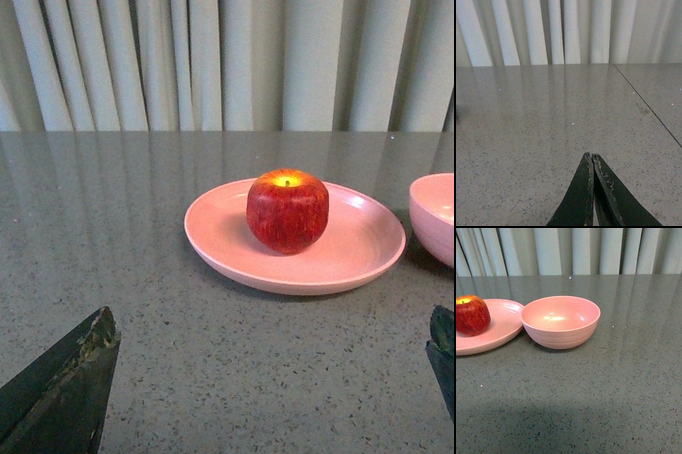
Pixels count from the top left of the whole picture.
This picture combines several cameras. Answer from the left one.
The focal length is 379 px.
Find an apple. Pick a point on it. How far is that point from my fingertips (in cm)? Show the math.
Where the fingertips would meet: at (265, 312), depth ≈ 10.2 cm
Apple: at (286, 210), depth ≈ 29.8 cm
Forward = object depth - fingertip depth = 29.8 - 10.2 = 19.6 cm
Right of the fingertips ≈ 3.5 cm
Down from the fingertips ≈ -3.9 cm
Straight-line distance = √(forward² + right² + down²) = √(19.6² + 3.5² + (-3.9)²) = 20.3 cm
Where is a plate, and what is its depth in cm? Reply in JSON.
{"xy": [345, 265], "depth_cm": 32.2}
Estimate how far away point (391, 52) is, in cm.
63.9
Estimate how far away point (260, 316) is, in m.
0.273
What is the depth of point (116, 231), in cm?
38.0
